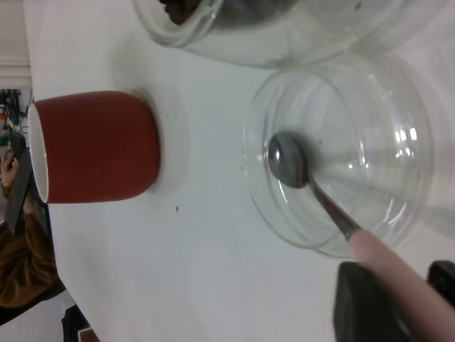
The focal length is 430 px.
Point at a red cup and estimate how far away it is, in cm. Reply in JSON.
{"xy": [95, 140], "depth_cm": 32.4}
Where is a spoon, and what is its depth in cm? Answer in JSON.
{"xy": [291, 159], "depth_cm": 19.7}
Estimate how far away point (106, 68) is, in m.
0.446
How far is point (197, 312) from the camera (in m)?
0.336
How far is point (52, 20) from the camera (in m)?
0.636
